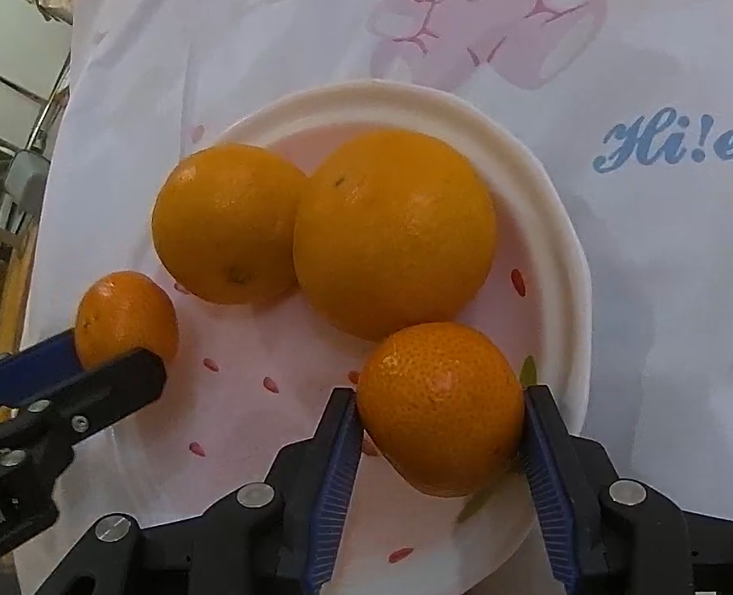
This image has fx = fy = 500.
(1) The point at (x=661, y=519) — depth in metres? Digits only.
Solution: 0.063
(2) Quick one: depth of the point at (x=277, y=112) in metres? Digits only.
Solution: 0.193
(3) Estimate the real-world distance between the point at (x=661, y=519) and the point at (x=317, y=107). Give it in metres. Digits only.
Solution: 0.177
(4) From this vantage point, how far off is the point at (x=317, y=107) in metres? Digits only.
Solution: 0.185
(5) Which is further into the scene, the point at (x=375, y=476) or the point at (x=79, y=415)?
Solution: point at (x=375, y=476)
